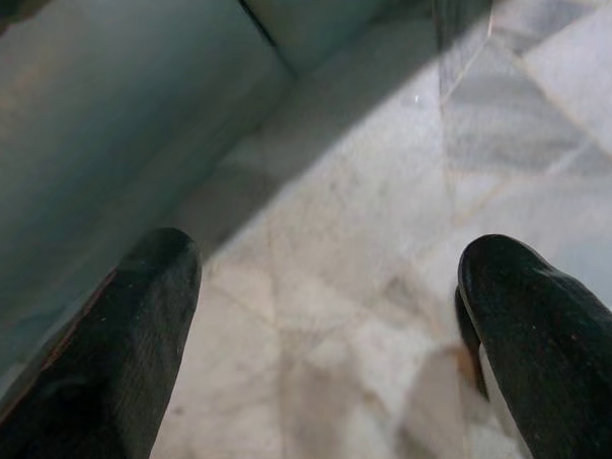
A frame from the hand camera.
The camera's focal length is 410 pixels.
Please report the distance between the lens and the spot at <512, 373>. I need it in centimeters. Leave out the unit.
Answer: 8.0
How far does the camera sit from the spot at <472, 251>, in centimeters? Leave out the unit.
Answer: 9.9
In the actual world, the spot at <472, 251> is how far from the spot at <164, 231>, in centimeters? Leave out the unit.
Answer: 7.4
Which is the more distant of the spot at <219, 423> and the spot at <553, 74>?
Answer: spot at <219, 423>
